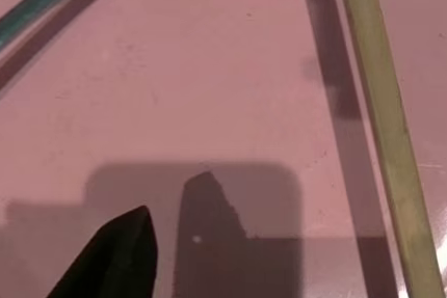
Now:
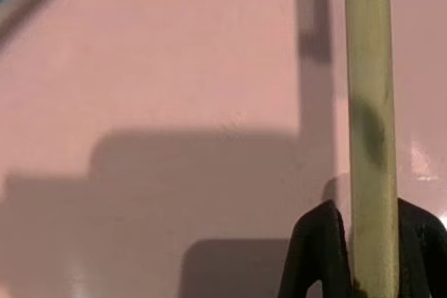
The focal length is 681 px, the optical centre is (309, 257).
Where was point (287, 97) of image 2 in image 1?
[311, 92]
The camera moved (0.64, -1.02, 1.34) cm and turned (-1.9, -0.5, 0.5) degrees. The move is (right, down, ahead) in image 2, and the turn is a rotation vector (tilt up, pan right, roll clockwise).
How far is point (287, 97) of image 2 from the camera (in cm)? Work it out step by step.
In image 1: (311, 92)
Lens distortion: small
Corrected for the turn = (311, 92) rotated by (1.9, 0.5, -0.5) degrees = (315, 68)
Disparity in y = 68 - 97 = -29 px
Pixels from centre = 68 - 257 = -189 px
Depth = (focal length * move down - pixels from centre * move ahead) / disparity = (681 * (-1.02) - (-189) * 1.34) / (-29) = (-694.62 - (-253.26)) / (-29) = -441.36 / (-29) = 15.2 cm
